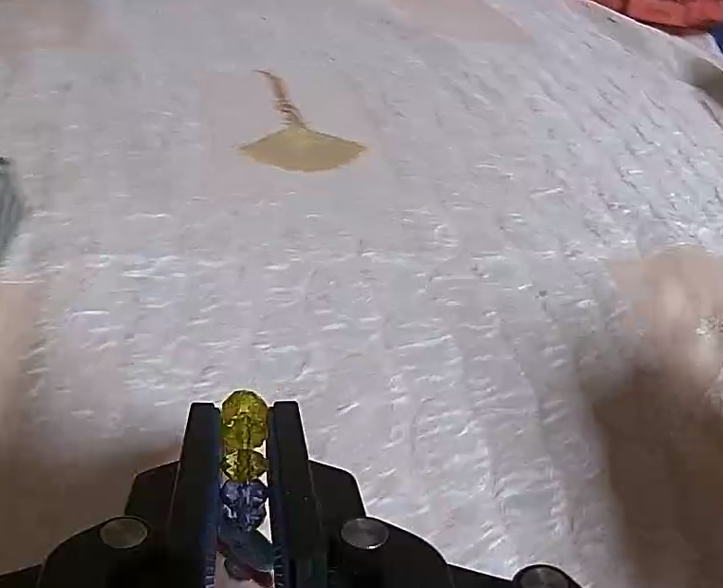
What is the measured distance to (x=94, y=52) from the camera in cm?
38.7

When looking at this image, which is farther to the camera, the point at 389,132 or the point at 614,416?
the point at 389,132

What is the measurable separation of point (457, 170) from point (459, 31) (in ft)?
0.64

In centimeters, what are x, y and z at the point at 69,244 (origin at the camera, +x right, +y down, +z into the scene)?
(-14.3, -2.4, 26.1)

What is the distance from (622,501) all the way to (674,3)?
0.56 metres

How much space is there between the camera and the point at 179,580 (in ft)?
0.23

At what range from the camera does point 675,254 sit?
0.31m

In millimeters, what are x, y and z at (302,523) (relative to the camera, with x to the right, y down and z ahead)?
(-8, 34, 81)

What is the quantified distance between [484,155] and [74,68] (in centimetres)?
29.7

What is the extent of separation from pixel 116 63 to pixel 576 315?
1.149 ft

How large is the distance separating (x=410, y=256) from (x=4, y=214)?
0.20 m

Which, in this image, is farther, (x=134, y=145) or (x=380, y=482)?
(x=134, y=145)

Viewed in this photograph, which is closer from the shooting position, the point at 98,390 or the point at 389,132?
the point at 98,390

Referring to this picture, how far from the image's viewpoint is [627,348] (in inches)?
10.40

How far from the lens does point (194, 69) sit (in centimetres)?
37.8

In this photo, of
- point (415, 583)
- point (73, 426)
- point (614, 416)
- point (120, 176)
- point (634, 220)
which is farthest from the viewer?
point (634, 220)

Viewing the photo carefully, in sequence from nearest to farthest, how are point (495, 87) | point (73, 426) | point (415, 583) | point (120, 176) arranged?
point (415, 583) → point (73, 426) → point (120, 176) → point (495, 87)

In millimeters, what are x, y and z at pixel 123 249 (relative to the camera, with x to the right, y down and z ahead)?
(-114, -21, 264)

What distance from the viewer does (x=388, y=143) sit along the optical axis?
34.1cm

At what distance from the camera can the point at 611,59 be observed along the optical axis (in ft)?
1.55

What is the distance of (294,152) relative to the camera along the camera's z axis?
32.7 centimetres

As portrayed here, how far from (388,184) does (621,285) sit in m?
0.14

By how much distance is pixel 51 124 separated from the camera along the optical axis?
1.062ft
